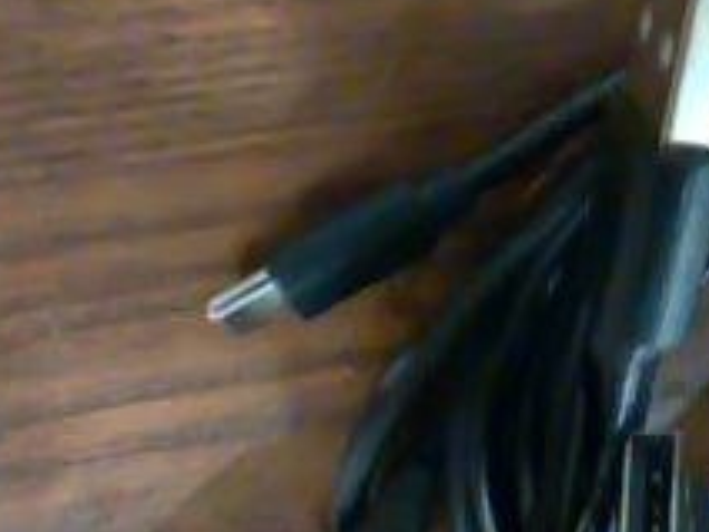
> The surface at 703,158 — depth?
The surface at 703,158 sits about 7.5 cm away.
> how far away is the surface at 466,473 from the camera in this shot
11.2 cm.
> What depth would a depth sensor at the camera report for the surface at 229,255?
The depth is 11.3 cm.
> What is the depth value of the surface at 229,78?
Approximately 10.9 cm.
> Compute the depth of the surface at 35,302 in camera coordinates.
Roughly 11.1 cm from the viewpoint.
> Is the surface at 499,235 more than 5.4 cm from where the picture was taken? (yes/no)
Yes.
